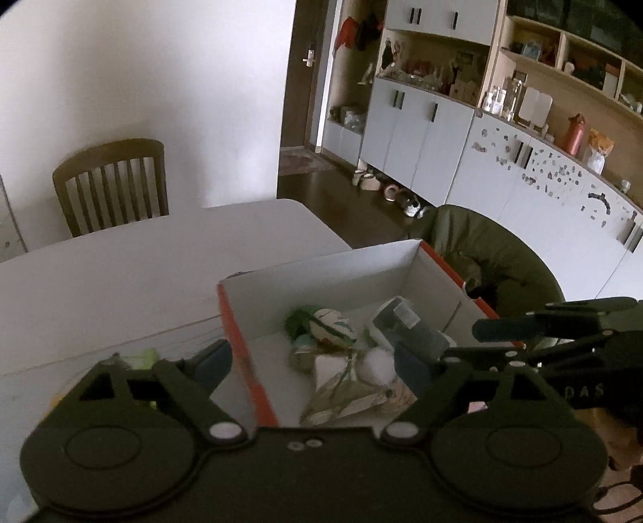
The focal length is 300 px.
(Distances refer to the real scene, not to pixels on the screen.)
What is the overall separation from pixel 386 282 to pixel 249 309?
0.198 meters

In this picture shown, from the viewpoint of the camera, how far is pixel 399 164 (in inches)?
85.66

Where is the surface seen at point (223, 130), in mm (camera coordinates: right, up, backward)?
(-389, 598, -1108)

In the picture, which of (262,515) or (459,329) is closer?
(262,515)

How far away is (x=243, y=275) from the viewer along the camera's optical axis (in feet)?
0.977

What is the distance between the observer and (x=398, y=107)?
198.2 centimetres

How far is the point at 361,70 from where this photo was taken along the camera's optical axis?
2.430m

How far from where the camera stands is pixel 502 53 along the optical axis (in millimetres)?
1210

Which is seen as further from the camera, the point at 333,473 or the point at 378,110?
the point at 378,110

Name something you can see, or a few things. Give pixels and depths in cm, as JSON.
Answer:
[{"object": "white fluffy ball", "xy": [377, 364], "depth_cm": 33.2}, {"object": "green padded seat", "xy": [486, 257], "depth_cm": 64.7}, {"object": "crumpled silvery wrapper", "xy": [345, 396], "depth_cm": 29.2}, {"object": "white cardboard box", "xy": [333, 277], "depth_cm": 36.4}, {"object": "wooden chair", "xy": [110, 185], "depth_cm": 89.9}, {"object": "white table", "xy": [120, 274], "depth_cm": 41.3}]

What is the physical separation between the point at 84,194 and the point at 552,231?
224.0cm

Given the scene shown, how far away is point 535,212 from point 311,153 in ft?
7.377

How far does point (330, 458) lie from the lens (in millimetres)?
49

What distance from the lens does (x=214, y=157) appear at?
116.6 cm

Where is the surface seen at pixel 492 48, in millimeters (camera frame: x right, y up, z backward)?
(1064, 1366, -1191)

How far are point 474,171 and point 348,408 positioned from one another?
6.015ft

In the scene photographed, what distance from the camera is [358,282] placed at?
1.287ft

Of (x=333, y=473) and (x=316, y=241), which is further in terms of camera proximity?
(x=316, y=241)
